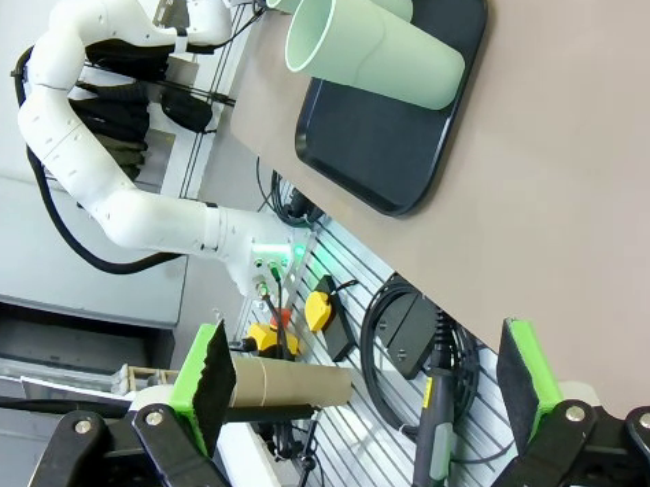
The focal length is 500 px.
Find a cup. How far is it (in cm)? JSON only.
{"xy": [344, 41], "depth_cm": 39.0}
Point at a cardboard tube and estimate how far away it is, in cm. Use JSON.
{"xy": [269, 382], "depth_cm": 69.0}
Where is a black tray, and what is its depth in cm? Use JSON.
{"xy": [375, 144], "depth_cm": 58.2}
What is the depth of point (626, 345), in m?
0.28
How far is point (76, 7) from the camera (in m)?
0.84
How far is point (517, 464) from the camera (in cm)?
7.6
